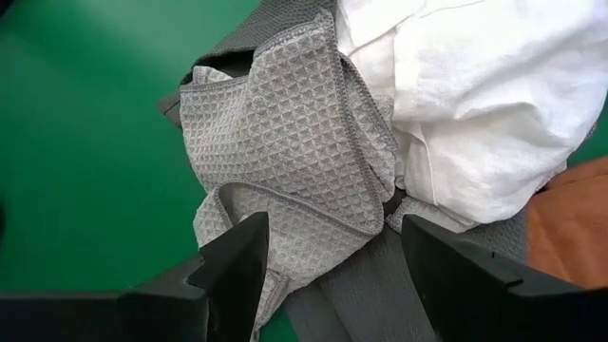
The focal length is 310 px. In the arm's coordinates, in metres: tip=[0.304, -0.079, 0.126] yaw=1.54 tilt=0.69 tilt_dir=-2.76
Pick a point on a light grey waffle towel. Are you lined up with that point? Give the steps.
Light grey waffle towel: pixel (290, 142)
Where the gripper would land if lowered straight down: (370, 238)
Error right in the image ≈ -0.040 m
Error up in the image ≈ 0.055 m
Image right, in the arm's axes = (cos(yaw), sin(yaw)) = (cos(1.54), sin(1.54)) = (0.031, 1.000)
Image up, in the arm's axes = (-sin(yaw), cos(yaw)) = (-1.000, 0.031)
Move = error right * image right + error up * image up = -0.040 * (0.031, 1.000) + 0.055 * (-1.000, 0.031) = (-0.056, -0.038) m
New position = tip + move = (0.304, -0.079) + (-0.056, -0.038) = (0.248, -0.117) m
Distance to move = sqrt((-0.056)^2 + (-0.038)^2) = 0.068 m
Lined up (within 0.02 m)? 0.068 >= 0.02, so no
